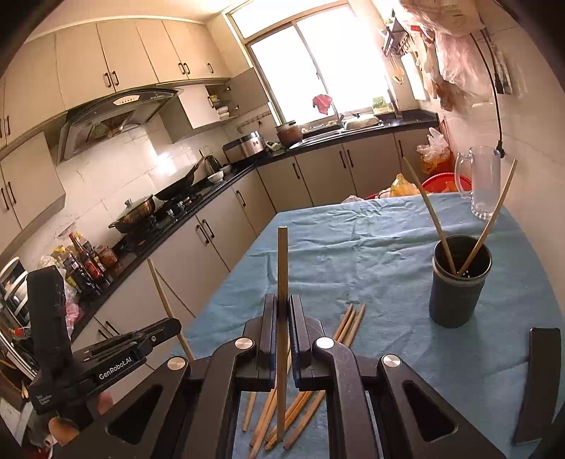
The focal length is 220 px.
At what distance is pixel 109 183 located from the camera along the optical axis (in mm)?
1115

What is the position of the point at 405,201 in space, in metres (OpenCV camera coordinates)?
(0.338, -0.115, 0.500)

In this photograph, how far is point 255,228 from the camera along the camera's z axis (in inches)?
64.63

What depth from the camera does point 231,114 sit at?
1.962m

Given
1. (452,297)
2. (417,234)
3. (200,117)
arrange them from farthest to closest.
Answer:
(200,117) > (417,234) > (452,297)

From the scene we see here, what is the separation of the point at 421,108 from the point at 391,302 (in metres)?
1.780

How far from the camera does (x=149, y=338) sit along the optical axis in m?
0.157

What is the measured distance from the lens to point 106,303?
681mm

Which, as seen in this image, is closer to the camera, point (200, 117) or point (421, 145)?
point (421, 145)

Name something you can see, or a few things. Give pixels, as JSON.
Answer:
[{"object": "glass mug", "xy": [482, 182]}]

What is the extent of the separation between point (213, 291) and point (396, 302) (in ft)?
3.698

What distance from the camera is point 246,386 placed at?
66mm

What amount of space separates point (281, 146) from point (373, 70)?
3.752 ft

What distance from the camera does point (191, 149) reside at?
1.781 meters

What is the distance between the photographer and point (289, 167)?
1.578 metres

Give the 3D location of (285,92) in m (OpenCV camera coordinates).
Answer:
(0.067, -1.487, 1.751)

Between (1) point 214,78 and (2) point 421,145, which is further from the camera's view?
(1) point 214,78

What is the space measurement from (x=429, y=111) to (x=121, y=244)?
2.313 metres
